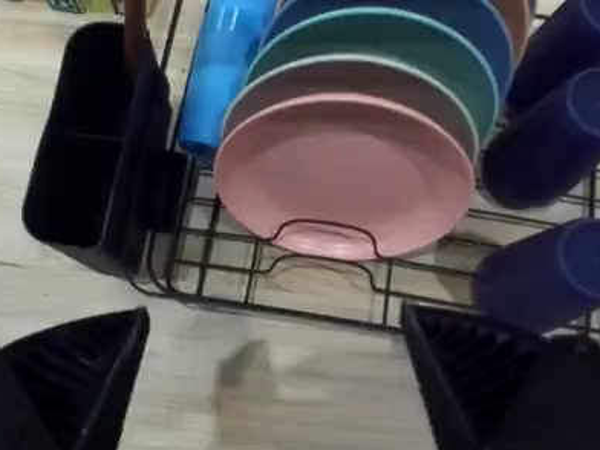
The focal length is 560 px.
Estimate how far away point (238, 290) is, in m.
0.458
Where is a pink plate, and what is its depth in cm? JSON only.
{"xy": [337, 159], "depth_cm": 38.2}
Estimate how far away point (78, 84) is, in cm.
38.3
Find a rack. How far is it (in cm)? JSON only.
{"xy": [215, 267], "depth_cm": 46.0}
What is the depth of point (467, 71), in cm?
34.0
